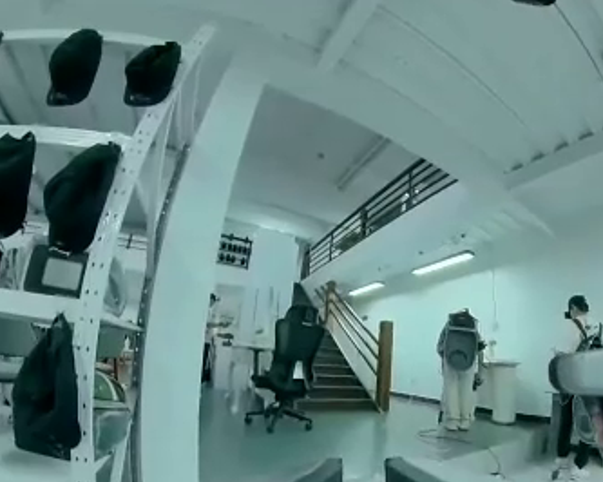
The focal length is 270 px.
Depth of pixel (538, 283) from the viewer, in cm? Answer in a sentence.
Pixel (538, 283) lies at roughly 266.4 centimetres from the camera.
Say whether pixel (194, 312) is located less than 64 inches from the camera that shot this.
Yes.
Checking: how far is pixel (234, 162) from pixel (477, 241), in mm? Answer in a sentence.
The 3D distance between pixel (234, 162) and pixel (477, 241) comes to 3699 millimetres.
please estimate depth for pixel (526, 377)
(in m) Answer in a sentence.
Relative to the camera, pixel (526, 377) sits at a depth of 2.350 metres.
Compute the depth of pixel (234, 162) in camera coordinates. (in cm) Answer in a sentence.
The camera is separated from pixel (234, 162) by 140.8 centimetres.
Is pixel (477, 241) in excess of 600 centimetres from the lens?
No.
